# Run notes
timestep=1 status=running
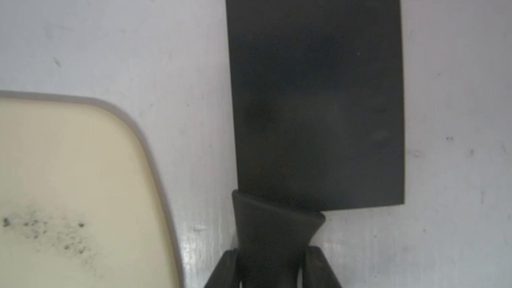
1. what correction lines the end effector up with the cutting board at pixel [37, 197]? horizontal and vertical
left 0.088 meters / up 0.021 meters
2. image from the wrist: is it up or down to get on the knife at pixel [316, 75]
up
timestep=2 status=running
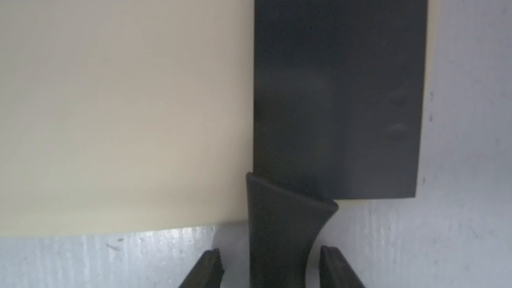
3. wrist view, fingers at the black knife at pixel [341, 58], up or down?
up
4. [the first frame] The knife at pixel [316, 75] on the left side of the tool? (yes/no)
no
